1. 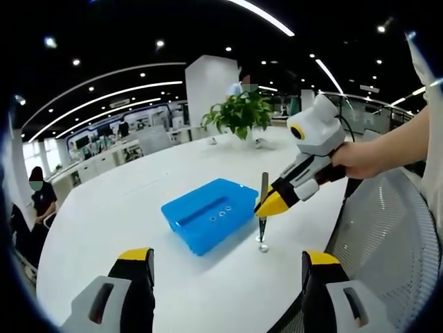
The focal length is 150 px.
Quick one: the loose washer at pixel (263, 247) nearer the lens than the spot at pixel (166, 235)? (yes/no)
yes

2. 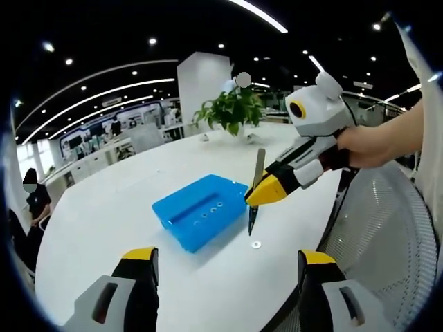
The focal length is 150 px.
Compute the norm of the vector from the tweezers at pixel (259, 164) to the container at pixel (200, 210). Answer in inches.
around 7.7 inches

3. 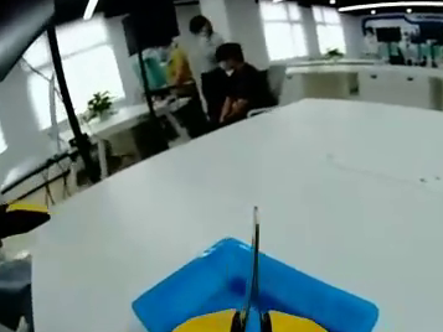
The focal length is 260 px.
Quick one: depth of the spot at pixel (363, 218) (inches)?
around 12.2 inches

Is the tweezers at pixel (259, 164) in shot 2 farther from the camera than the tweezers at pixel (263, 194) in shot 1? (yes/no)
no

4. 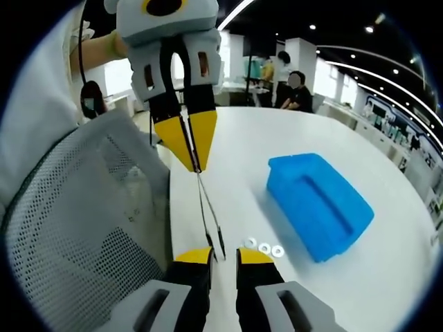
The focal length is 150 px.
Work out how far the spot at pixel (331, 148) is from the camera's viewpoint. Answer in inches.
around 15.6 inches

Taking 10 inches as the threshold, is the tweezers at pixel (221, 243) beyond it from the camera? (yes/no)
no

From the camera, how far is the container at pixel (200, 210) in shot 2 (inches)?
around 12.5 inches

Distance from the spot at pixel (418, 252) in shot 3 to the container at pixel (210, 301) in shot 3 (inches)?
around 9.5 inches

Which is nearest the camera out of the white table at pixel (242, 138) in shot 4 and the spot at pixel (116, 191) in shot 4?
the spot at pixel (116, 191) in shot 4

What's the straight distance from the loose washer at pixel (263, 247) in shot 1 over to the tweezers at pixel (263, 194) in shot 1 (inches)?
around 3.6 inches

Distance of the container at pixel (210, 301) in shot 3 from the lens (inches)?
around 9.6 inches

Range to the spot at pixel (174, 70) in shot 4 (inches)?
around 116.4 inches

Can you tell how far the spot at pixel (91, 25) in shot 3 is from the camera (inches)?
around 136.5 inches

